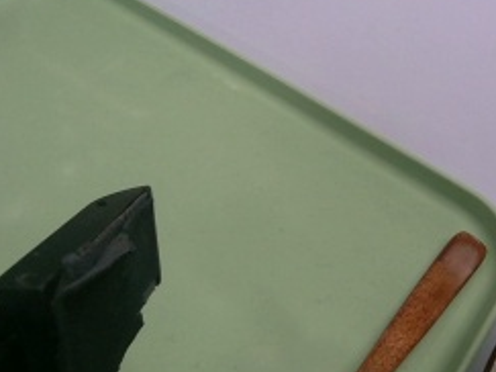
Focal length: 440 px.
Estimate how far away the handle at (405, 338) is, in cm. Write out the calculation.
Real size ~ 1.3 cm
Endpoints: (388, 325), (415, 346)
Apparent size = sqrt((415 - 388)**2 + (346 - 325)**2) = 34 px
Distance = focal length * real size / apparent size = 440 * 1.3 / 34 = 16.8 cm
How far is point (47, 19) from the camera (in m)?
0.296
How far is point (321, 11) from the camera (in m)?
0.304
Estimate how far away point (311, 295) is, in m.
0.188
